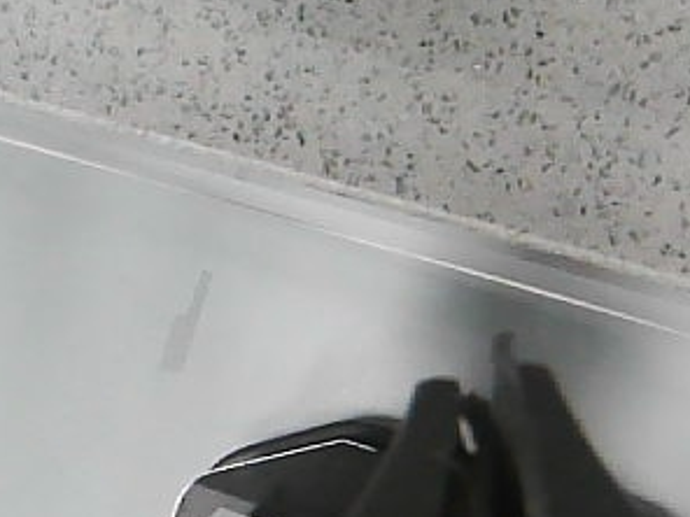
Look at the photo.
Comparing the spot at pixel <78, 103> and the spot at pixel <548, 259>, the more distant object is the spot at pixel <78, 103>.
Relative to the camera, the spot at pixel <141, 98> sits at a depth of 11.4 inches.
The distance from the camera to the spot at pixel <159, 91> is 11.3 inches.
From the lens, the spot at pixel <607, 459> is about 9.9 inches away.
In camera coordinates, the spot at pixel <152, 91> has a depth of 11.4 inches.
